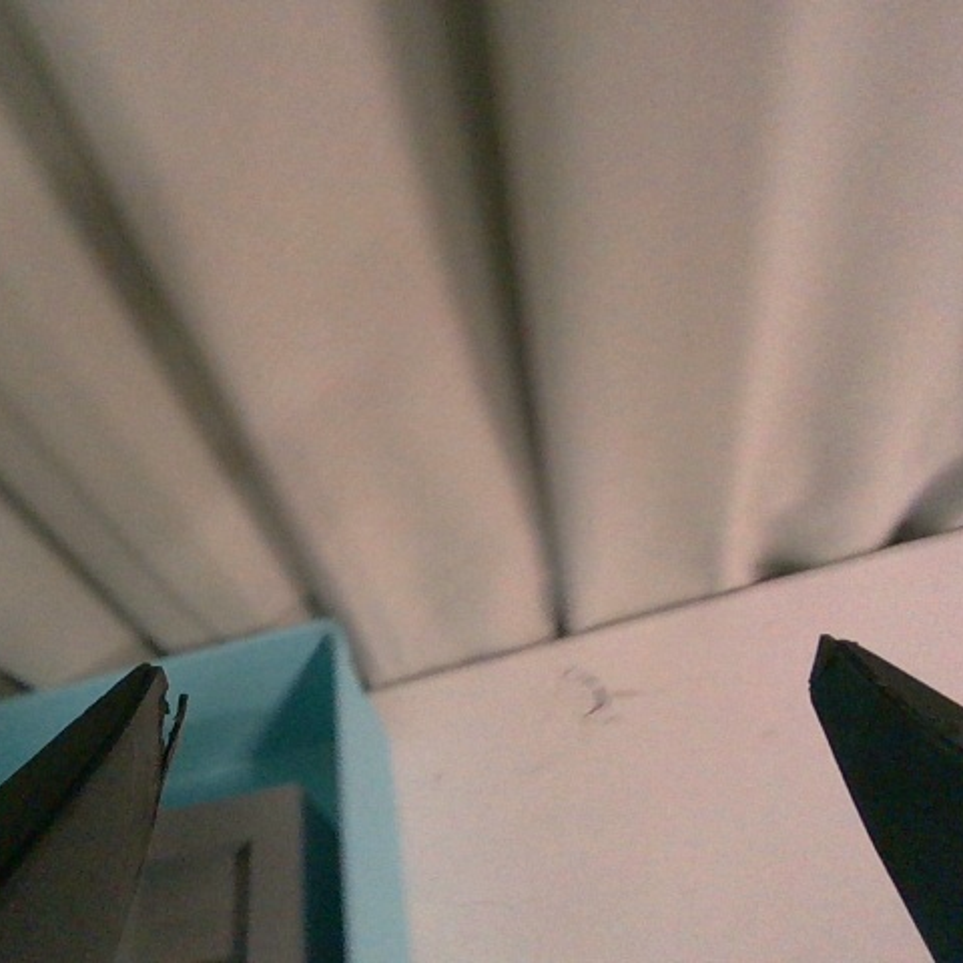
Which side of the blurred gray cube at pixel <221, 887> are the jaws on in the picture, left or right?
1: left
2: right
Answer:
2
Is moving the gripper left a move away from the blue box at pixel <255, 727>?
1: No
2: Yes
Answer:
1
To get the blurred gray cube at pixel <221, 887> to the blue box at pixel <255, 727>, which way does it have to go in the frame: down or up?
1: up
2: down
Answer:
1
